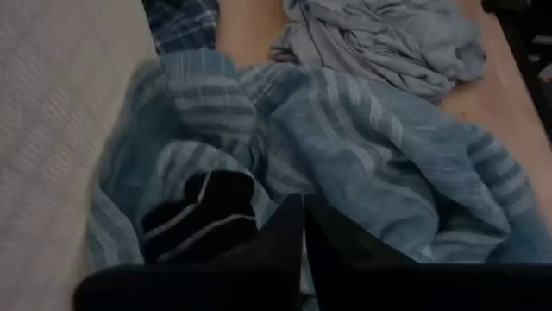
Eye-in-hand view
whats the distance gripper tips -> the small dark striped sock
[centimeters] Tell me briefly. I estimate 10.9 cm.
